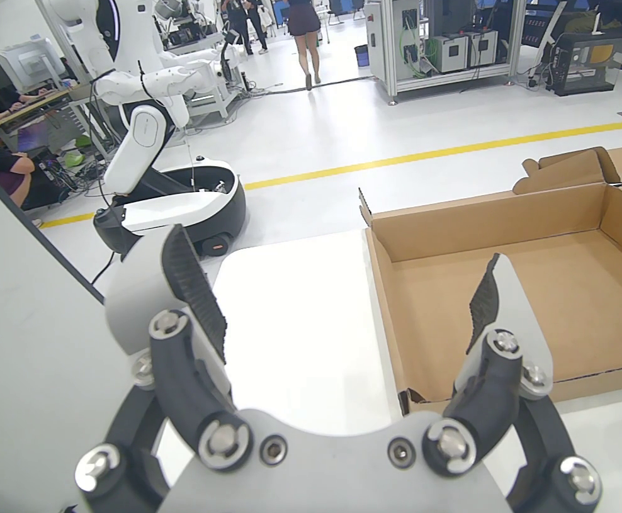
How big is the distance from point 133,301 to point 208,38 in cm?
429.3

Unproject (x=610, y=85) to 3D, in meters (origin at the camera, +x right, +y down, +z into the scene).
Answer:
(2.478, -1.413, 2.082)

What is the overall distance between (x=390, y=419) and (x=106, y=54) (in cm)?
140.2

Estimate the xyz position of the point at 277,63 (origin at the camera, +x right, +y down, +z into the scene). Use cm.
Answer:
(-52.9, -302.1, 457.4)

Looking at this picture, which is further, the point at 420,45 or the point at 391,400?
the point at 420,45

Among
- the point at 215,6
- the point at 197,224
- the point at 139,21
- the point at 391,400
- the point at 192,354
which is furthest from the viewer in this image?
the point at 215,6

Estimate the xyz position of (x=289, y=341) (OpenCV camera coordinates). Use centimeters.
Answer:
(-2.5, 10.2, 37.0)

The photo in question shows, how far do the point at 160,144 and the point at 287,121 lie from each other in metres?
1.806

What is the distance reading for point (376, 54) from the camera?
2.741m

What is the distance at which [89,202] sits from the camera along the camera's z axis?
8.392 ft

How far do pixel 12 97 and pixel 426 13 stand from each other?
13.249 feet

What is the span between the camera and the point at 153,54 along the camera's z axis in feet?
3.863

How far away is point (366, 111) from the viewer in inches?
105.84

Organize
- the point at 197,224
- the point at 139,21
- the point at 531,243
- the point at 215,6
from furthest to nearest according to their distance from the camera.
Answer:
the point at 215,6 > the point at 197,224 > the point at 139,21 > the point at 531,243

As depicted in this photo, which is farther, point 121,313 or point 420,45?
point 420,45

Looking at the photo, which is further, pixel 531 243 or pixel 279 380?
pixel 531 243

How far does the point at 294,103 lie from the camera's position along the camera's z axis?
3.283m

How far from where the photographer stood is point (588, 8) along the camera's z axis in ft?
7.442

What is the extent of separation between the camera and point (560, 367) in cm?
25.8

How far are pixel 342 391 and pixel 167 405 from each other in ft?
0.898

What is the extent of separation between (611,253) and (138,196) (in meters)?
1.813

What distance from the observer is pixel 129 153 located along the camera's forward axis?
1378 mm

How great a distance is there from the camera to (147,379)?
0.267 feet
